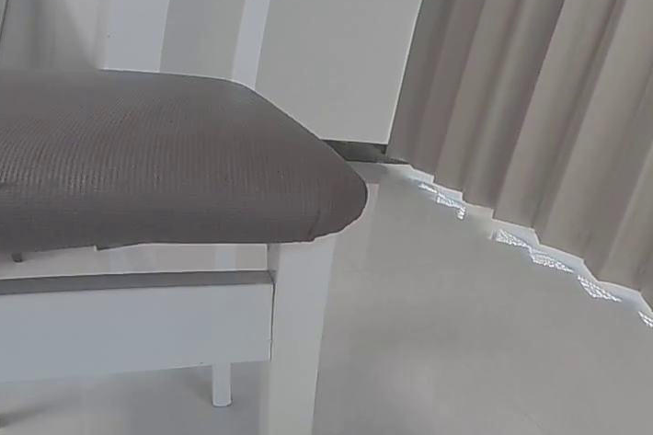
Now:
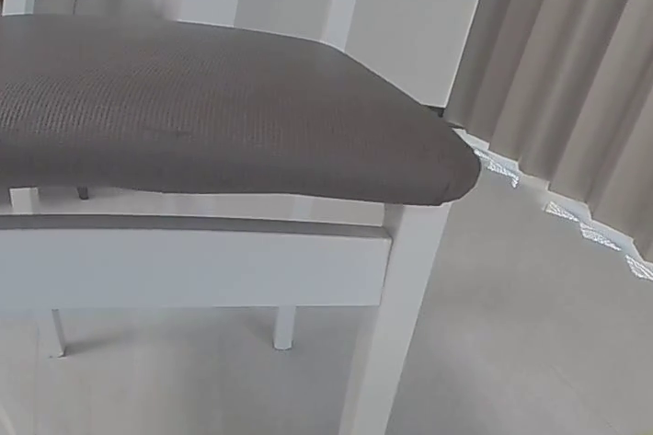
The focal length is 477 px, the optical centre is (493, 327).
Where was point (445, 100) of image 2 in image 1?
[387, 136]
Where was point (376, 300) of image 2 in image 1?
[269, 352]
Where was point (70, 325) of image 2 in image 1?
[0, 397]
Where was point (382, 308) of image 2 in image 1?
[273, 361]
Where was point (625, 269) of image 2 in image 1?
[579, 291]
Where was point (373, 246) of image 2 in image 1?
[261, 292]
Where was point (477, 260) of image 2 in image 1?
[426, 295]
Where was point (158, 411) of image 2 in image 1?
out of view
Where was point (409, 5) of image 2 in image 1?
[344, 43]
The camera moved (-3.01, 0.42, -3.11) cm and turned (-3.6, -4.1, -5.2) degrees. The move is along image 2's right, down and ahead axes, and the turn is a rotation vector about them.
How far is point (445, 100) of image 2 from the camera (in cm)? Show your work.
Match in image 1: (387, 136)
Lens distortion: too large to triangulate
Depth by eye: about 206.0 cm
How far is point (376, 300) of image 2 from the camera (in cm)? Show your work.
Match in image 1: (269, 352)
Lens distortion: too large to triangulate
Depth by eye: about 25.9 cm
